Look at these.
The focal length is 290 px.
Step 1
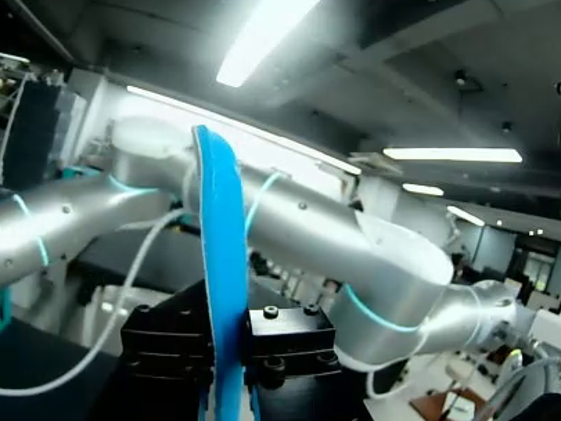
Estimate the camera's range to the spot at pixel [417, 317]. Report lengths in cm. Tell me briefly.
33 cm or so.
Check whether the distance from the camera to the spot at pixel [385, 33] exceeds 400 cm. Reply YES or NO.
NO
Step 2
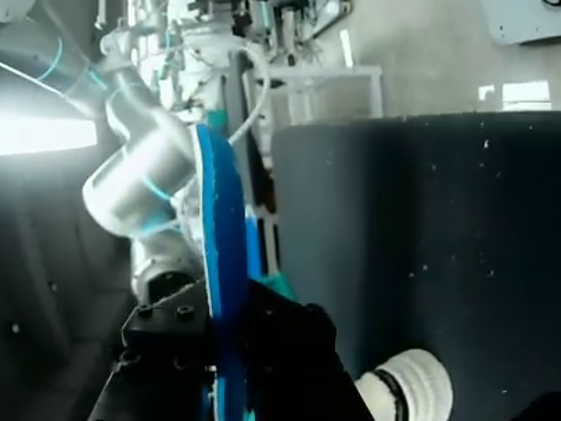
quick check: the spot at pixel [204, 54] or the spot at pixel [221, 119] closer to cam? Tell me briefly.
The spot at pixel [221, 119], by the look of it.
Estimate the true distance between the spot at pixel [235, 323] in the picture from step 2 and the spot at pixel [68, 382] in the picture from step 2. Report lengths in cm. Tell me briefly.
It's about 390 cm.
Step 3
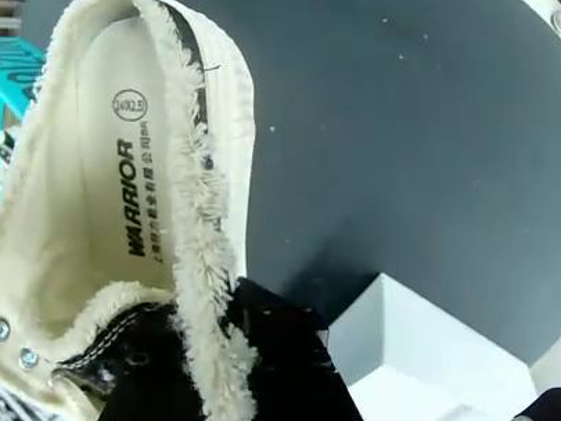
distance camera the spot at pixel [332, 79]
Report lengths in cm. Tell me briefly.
27 cm or so.
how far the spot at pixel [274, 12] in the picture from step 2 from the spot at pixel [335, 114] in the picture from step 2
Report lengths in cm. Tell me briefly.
Best guess: 168 cm.
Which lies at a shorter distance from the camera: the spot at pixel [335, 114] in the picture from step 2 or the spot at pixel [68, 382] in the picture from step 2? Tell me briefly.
It's the spot at pixel [335, 114] in the picture from step 2.
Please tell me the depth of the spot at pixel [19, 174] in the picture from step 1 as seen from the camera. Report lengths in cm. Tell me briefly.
132 cm.
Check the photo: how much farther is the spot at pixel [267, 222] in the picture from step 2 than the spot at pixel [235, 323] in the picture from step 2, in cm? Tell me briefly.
Around 136 cm deeper.
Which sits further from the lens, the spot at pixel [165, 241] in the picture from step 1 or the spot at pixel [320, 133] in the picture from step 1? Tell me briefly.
Looks like the spot at pixel [320, 133] in the picture from step 1.
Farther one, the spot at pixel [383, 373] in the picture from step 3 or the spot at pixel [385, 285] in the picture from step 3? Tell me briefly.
The spot at pixel [385, 285] in the picture from step 3 is the more distant one.
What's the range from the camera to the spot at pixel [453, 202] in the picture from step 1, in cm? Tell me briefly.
Its depth is about 680 cm.
